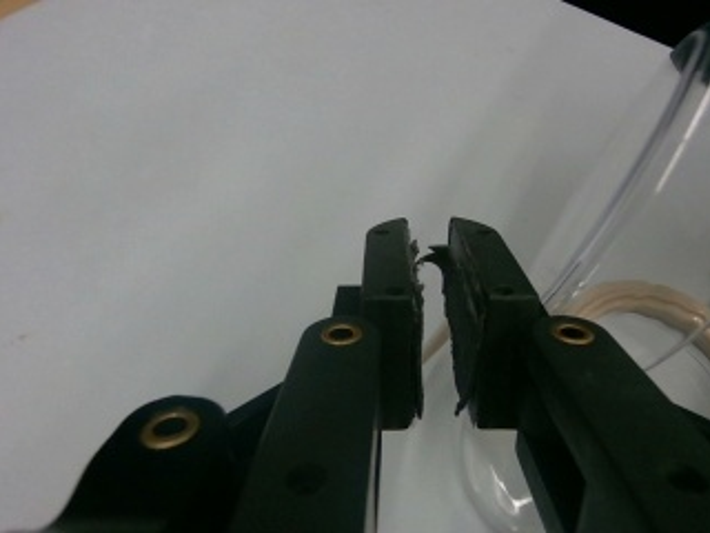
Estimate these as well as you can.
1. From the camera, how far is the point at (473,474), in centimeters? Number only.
20.8
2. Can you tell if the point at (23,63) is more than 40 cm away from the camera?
No.
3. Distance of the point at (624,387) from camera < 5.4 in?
Yes.
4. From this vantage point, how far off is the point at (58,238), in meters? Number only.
0.246
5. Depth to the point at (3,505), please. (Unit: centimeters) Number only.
18.7
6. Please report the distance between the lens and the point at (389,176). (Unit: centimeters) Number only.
29.3
